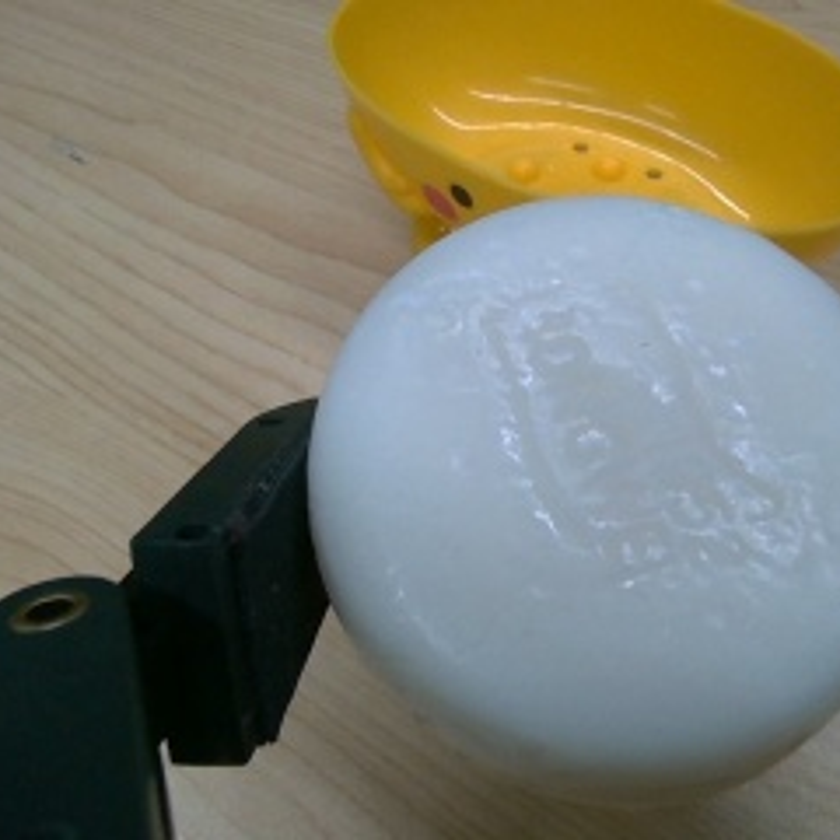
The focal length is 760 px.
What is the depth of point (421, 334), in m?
0.078
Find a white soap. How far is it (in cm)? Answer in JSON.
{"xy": [621, 481], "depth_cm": 7.2}
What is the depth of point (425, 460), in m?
0.073
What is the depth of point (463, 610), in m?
0.069
